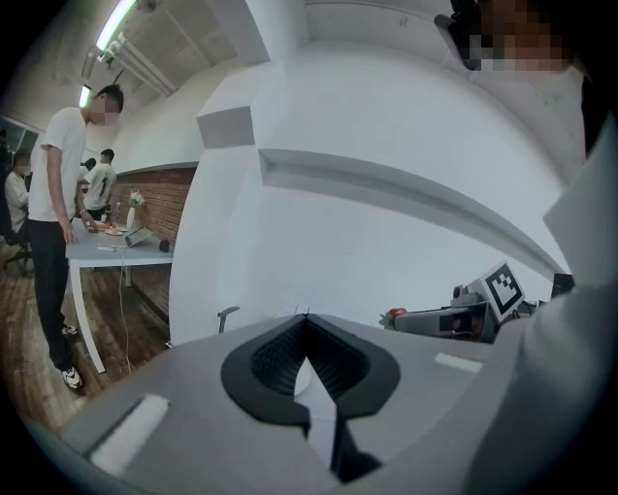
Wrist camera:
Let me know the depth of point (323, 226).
roughly 786 millimetres
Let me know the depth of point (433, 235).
roughly 690 millimetres
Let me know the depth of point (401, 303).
roughly 709 millimetres
